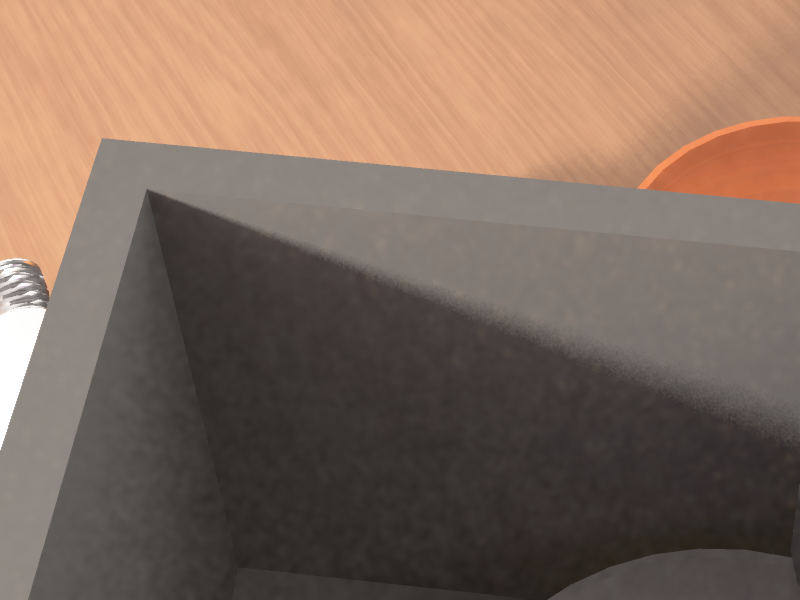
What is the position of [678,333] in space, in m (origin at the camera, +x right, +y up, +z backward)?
(0.066, -0.008, -0.285)

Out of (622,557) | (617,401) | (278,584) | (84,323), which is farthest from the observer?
(278,584)

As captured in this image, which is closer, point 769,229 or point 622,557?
point 769,229

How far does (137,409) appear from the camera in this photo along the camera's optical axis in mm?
272

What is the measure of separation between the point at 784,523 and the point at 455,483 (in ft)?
0.33

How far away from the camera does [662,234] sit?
0.843 feet

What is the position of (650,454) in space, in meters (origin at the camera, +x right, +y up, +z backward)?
(0.070, -0.043, -0.336)

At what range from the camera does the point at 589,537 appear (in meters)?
0.39

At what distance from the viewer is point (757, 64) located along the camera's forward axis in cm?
59.5

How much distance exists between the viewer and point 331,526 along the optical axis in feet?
1.32

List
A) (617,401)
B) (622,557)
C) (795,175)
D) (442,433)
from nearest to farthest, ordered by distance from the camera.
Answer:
1. (617,401)
2. (442,433)
3. (622,557)
4. (795,175)

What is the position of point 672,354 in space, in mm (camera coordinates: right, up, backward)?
(66, -13, -293)

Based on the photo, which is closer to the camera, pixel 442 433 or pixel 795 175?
pixel 442 433

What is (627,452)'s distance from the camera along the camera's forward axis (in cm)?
33.7

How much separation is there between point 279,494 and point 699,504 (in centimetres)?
13.0

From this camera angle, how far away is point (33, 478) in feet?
0.73

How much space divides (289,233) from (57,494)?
3.13 inches

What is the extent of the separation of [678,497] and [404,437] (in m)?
0.08

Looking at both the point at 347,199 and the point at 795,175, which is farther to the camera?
the point at 795,175

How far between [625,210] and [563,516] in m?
0.14

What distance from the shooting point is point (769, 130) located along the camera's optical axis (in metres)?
0.51

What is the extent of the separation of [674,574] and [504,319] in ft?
0.35

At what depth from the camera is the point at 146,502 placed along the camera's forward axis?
0.29 metres
